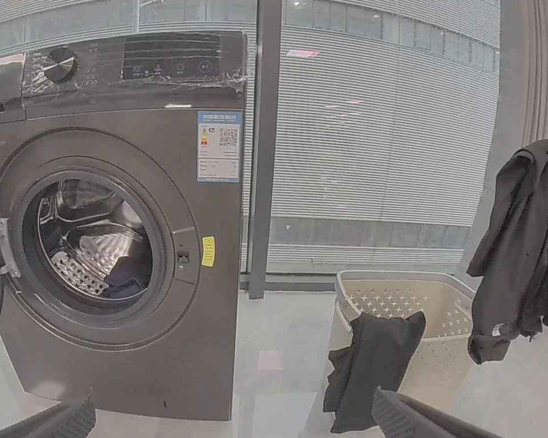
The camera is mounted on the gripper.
Work out how far pixel column 255, row 152 is from the camera's viewpoint.
111.1 cm

depth of pixel column 379, row 284
80.0 cm

Tell me how far into the scene pixel column 3, row 398 sits, measured from the camera.
52.9 cm

Compute the depth of pixel column 8, row 12 in camera coordinates.
87.8 cm

Report the depth value at pixel column 405, row 243.
145.8 cm

